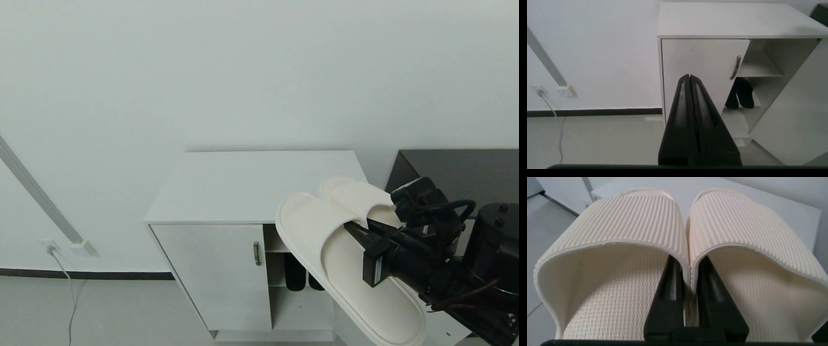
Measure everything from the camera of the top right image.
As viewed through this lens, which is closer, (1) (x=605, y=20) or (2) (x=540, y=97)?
(1) (x=605, y=20)

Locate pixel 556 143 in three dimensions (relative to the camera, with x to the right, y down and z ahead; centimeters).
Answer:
(-76.2, 36.9, 97.6)

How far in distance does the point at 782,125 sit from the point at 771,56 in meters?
0.317

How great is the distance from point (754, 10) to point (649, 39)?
438 mm

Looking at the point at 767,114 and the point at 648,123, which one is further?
the point at 648,123

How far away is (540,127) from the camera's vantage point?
104.2 centimetres

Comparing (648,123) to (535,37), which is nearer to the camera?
(535,37)

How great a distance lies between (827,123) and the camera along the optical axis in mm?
547

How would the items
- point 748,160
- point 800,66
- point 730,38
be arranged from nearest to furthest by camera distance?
point 730,38, point 800,66, point 748,160

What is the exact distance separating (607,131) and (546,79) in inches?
18.32

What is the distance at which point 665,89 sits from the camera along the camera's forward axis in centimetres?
54.1

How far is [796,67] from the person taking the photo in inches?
22.21

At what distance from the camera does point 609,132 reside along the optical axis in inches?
40.51

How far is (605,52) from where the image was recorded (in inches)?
29.56

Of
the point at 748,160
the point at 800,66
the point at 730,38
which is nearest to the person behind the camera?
the point at 730,38

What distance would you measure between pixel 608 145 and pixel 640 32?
2.410 ft

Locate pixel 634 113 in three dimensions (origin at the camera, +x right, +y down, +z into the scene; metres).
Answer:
(-0.300, 0.194, 1.101)

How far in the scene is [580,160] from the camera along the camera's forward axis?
2.921 feet

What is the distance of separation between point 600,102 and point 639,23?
619mm

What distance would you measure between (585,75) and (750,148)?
3.625 ft

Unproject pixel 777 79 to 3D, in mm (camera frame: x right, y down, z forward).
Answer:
(437, -26, 664)

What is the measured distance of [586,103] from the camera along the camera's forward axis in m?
1.015

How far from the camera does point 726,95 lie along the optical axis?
0.589 m
